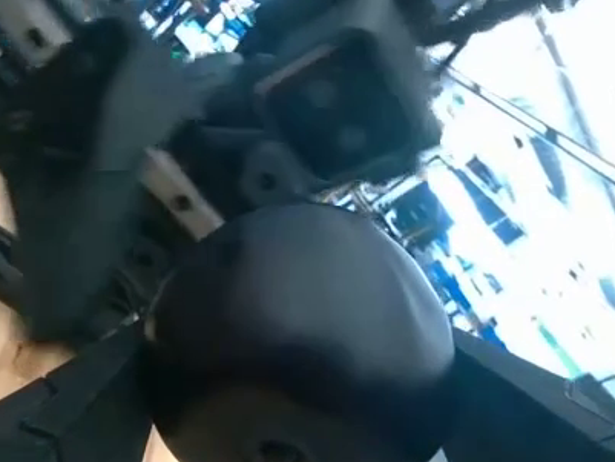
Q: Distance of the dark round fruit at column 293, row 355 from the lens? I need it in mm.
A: Somewhere near 79 millimeters.
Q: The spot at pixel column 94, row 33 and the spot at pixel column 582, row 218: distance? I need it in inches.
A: Straight line: 210.3 inches.
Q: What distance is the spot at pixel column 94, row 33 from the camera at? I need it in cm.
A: Close to 13.2 centimeters.
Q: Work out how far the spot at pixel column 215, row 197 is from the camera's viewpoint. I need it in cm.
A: About 17.4 centimeters.
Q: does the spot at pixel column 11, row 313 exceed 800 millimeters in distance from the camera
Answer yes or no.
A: no
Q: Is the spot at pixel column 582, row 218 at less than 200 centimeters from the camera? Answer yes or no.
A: no
